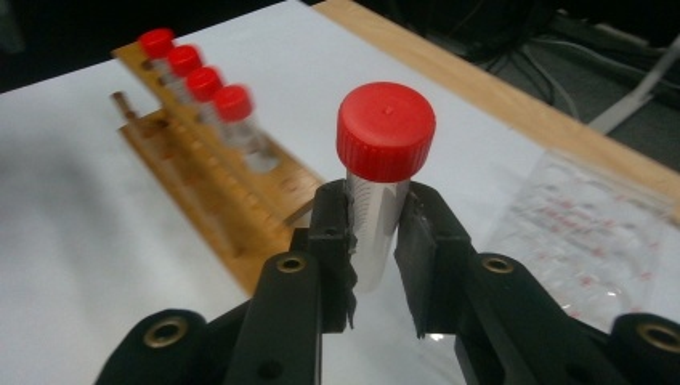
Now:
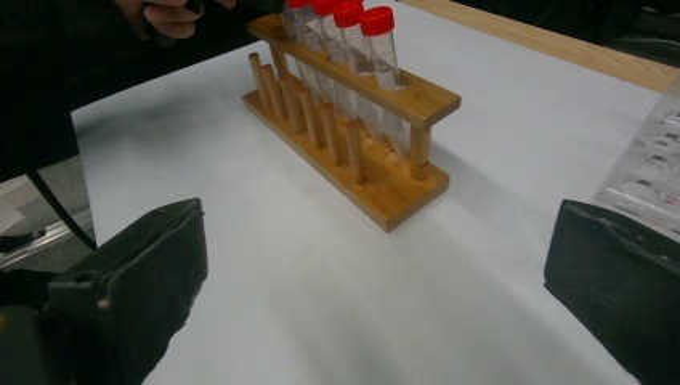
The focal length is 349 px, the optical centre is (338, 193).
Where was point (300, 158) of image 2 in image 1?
[179, 212]
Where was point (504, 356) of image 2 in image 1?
out of view
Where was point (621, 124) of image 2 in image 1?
[504, 181]
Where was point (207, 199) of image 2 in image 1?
[62, 268]
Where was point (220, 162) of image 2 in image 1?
[84, 216]
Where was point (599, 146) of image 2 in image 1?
[481, 207]
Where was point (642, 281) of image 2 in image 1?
on the gripper
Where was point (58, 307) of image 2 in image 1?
on the gripper
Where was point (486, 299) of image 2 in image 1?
out of view
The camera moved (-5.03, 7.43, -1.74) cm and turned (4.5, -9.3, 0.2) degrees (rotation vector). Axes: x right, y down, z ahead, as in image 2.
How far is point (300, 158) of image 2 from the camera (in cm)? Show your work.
Match in image 1: (179, 212)
Lens distortion: small
Without the rotation = (179, 212) rotated by (-4.5, 9.3, -0.2) degrees = (242, 238)
Disparity in y = 238 - 158 = 80 px
Pixels from centre = 238 - 193 = 45 px
Depth = (focal length · move down - pixels from centre · move ahead) / disparity = (349 · 7.43 - 45 · (-1.74)) / 80 = (2593.07 - (-78.3)) / 80 = 2671.37 / 80 = 33.4 cm
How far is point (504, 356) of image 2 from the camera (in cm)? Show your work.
Match in image 1: out of view, so can't triangulate
Estimated depth ≈ 19.5 cm
